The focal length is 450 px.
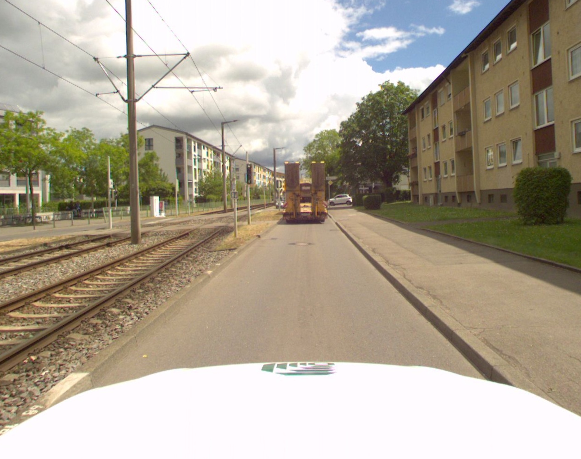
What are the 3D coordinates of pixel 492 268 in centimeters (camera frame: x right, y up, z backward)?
(361, -68, -812)

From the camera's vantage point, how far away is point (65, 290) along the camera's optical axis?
29.0 feet

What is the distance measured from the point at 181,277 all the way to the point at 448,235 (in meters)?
8.62

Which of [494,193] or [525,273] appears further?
[494,193]

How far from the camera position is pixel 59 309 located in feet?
24.4

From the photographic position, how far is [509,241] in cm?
1131

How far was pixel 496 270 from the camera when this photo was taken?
7902 millimetres

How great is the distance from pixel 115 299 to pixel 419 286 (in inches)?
195

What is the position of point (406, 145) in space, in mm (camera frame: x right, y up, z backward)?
(12609, 9084, -48049)

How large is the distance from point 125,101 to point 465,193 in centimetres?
2235

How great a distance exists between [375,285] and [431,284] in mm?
965

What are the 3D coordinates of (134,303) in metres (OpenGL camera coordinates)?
(-2.45, -1.14, -7.20)

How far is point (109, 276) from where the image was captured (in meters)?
10.5

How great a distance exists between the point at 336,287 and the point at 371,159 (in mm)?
41440

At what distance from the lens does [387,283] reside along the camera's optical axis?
7.90 metres

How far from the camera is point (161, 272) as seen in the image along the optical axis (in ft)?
33.6

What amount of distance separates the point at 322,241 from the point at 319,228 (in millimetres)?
6560

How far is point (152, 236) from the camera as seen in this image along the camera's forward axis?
21.5 meters

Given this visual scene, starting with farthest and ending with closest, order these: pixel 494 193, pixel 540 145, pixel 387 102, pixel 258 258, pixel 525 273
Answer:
1. pixel 387 102
2. pixel 494 193
3. pixel 540 145
4. pixel 258 258
5. pixel 525 273

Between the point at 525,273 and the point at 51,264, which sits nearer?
the point at 525,273

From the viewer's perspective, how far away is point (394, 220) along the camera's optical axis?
909 inches

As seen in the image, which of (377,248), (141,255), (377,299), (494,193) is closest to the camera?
(377,299)

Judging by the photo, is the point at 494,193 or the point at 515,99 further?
the point at 494,193
